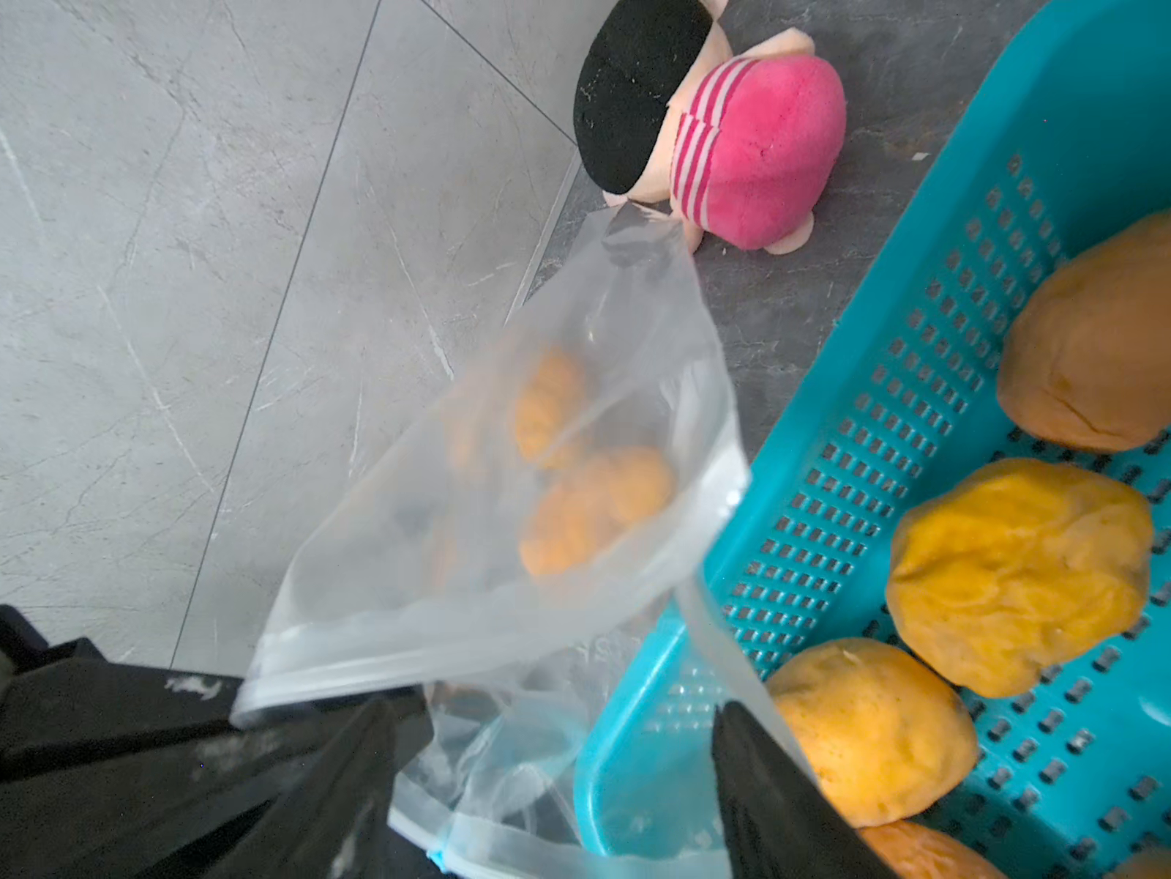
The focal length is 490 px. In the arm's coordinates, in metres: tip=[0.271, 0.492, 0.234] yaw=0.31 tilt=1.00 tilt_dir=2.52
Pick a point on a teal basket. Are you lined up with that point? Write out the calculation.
Teal basket: pixel (1129, 108)
Spot straight below the gripper: (829, 650)
Gap right in the picture ≈ 0.117 m
Gap up in the picture ≈ 0.158 m
Picture right, in the arm's axes = (cos(yaw), sin(yaw)) = (cos(0.31), sin(0.31)) = (0.952, 0.305)
Picture up, in the arm's axes = (-sin(yaw), cos(yaw)) = (-0.305, 0.952)
Move = gap right × picture right + gap up × picture up = 0.117 × (0.952, 0.305) + 0.158 × (-0.305, 0.952) = (0.063, 0.186) m
Goal = tip + move = (0.271, 0.492) + (0.063, 0.186) = (0.334, 0.678) m
Length of the move = √(0.063² + 0.186²) = 0.196 m
Lined up (within 0.02 m)? 0.196 ≥ 0.02, so no
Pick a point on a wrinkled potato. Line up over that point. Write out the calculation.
Wrinkled potato: pixel (1017, 575)
Spot straight below the gripper: (829, 650)
Gap right in the picture ≈ 0.068 m
Gap up in the picture ≈ 0.030 m
Picture right, in the arm's axes = (cos(yaw), sin(yaw)) = (cos(0.31), sin(0.31)) = (0.952, 0.305)
Picture up, in the arm's axes = (-sin(yaw), cos(yaw)) = (-0.305, 0.952)
Move = gap right × picture right + gap up × picture up = 0.068 × (0.952, 0.305) + 0.030 × (-0.305, 0.952) = (0.056, 0.049) m
Goal = tip + move = (0.271, 0.492) + (0.056, 0.049) = (0.327, 0.541) m
Length of the move = √(0.056² + 0.049²) = 0.074 m
Lined up to begin with (within 0.02 m)? 0.074 ≥ 0.02, so no
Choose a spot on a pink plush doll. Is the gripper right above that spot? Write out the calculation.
Pink plush doll: pixel (739, 123)
Spot straight below the gripper: (829, 650)
Gap right in the picture ≈ -0.004 m
Gap up in the picture ≈ 0.250 m
Picture right, in the arm's axes = (cos(yaw), sin(yaw)) = (cos(0.31), sin(0.31)) = (0.952, 0.305)
Picture up, in the arm's axes = (-sin(yaw), cos(yaw)) = (-0.305, 0.952)
Move = gap right × picture right + gap up × picture up = -0.004 × (0.952, 0.305) + 0.250 × (-0.305, 0.952) = (-0.080, 0.237) m
Goal = tip + move = (0.271, 0.492) + (-0.080, 0.237) = (0.191, 0.729) m
Length of the move = √((-0.080)² + 0.237²) = 0.250 m
Lined up (within 0.02 m)? 0.250 ≥ 0.02, so no
